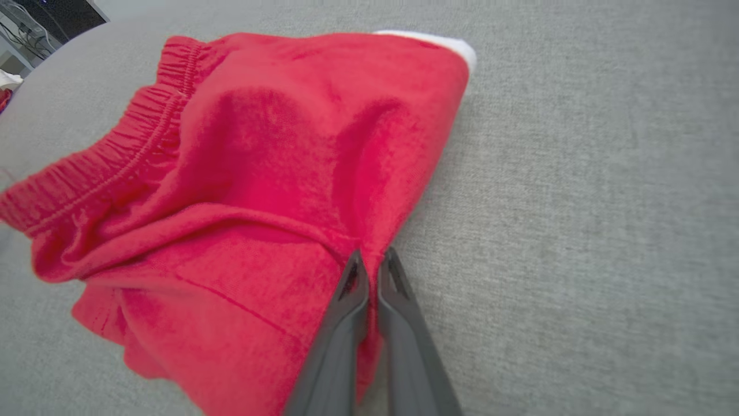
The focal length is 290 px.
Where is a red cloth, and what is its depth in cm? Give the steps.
Pixel: (259, 190)
Edges: (157, 377), (266, 35)
Apparent size = sqrt((266 - 157)**2 + (377 - 35)**2) = 359 px
True size ~ 16.0 cm
Depth = focal length * true size / apparent size = 290 * 16.0 / 359 = 12.9 cm
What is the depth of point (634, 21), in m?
0.140
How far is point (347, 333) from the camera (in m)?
0.068
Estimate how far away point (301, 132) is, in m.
0.108
